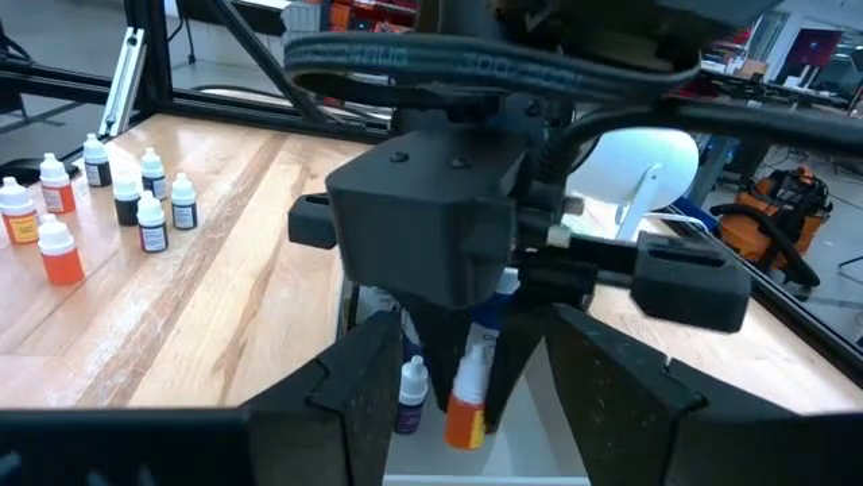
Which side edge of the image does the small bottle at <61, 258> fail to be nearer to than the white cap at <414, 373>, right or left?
Right

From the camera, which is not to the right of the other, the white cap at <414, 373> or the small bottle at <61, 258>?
The small bottle

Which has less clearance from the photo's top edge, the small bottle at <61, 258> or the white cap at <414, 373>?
The small bottle

